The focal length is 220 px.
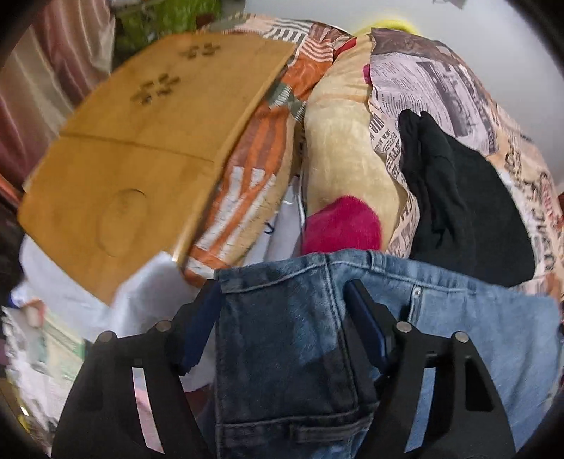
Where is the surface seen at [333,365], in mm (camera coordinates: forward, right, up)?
(85, 24, -65)

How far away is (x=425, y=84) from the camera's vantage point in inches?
10.10

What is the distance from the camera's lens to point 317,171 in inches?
6.96

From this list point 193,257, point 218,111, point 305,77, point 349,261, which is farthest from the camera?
point 305,77

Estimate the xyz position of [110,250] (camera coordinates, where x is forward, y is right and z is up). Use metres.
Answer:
(0.150, -0.158, -0.022)

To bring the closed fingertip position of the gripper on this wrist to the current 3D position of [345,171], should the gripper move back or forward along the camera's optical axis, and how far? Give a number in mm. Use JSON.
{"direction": "forward", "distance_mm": 33}

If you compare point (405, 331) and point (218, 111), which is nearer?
point (405, 331)

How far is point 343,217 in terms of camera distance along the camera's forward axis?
0.144 meters

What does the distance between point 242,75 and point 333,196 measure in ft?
0.790

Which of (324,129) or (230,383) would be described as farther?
(324,129)

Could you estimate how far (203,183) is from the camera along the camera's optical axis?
0.186 metres

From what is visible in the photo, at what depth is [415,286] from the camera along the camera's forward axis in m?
0.116

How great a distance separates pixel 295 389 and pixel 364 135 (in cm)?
22.1

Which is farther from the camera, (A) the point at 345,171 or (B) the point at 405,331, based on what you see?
(A) the point at 345,171

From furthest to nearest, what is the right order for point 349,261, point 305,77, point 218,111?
point 305,77
point 218,111
point 349,261

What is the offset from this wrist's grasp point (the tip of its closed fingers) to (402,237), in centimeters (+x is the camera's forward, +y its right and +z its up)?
(0.5, 8.4, 2.7)

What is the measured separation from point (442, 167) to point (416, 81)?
0.646 ft

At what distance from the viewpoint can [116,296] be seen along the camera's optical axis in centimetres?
11.0

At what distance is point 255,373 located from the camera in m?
0.082

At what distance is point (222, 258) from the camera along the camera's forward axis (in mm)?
204

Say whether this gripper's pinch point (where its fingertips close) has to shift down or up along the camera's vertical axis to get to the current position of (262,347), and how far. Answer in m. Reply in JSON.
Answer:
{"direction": "down", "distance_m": 0.023}

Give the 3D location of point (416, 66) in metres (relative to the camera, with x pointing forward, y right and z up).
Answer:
(0.263, 0.250, 0.300)

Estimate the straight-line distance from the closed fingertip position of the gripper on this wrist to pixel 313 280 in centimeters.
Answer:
2.7

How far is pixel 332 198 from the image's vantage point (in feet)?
0.515

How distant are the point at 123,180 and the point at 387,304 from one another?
0.252 meters

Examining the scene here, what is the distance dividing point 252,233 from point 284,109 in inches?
9.05

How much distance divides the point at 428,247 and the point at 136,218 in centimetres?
25.2
